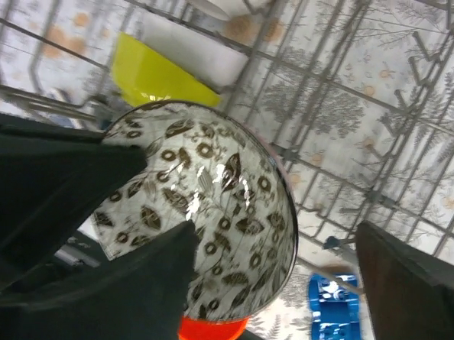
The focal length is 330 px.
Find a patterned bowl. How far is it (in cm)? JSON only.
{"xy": [209, 182], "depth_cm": 20.3}
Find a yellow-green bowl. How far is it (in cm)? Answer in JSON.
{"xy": [150, 79], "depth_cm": 29.1}
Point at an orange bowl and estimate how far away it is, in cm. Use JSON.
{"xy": [202, 335], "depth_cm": 37.4}
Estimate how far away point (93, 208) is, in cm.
17.1
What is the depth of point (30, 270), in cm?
15.1
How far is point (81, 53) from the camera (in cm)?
45.8
